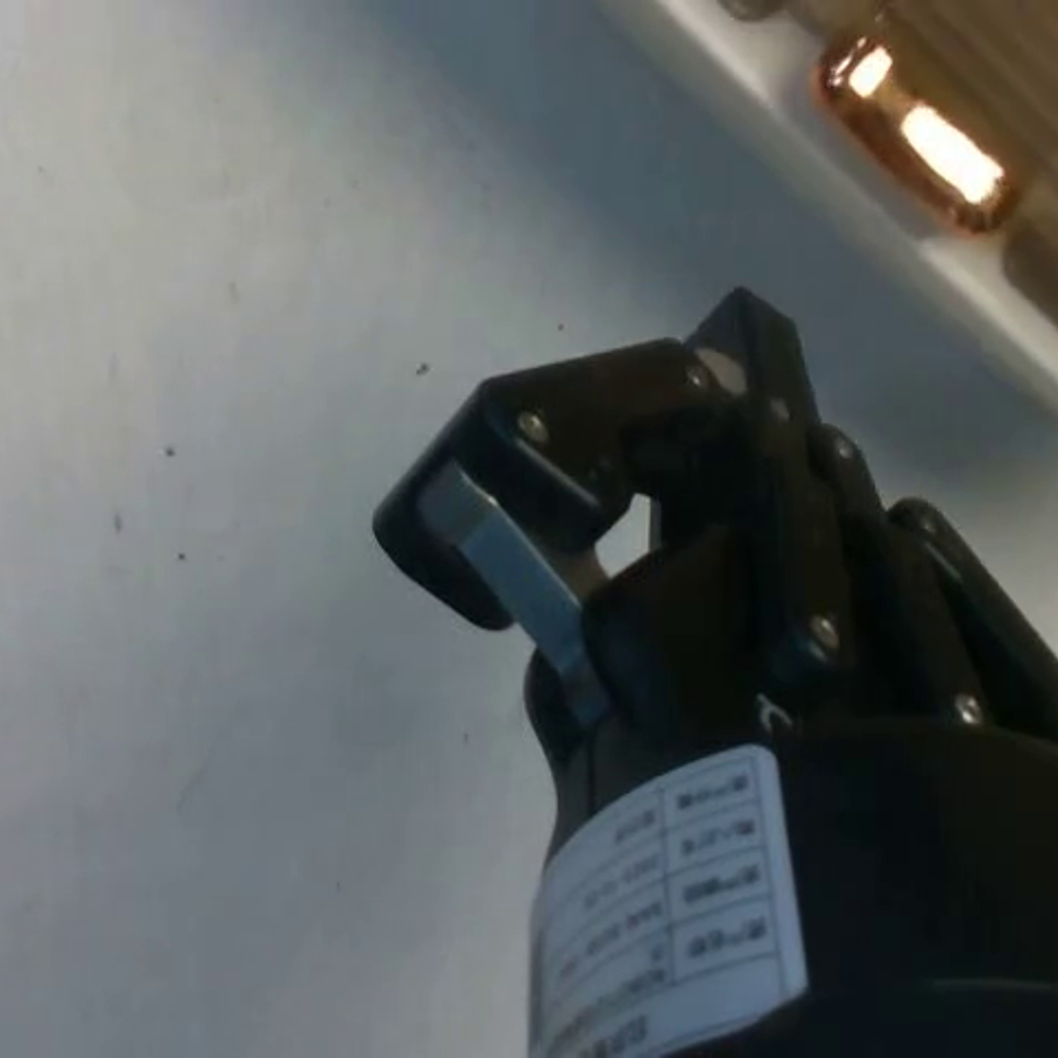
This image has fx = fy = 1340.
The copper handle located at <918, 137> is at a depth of 24 centimetres.
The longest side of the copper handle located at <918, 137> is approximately 5 centimetres.
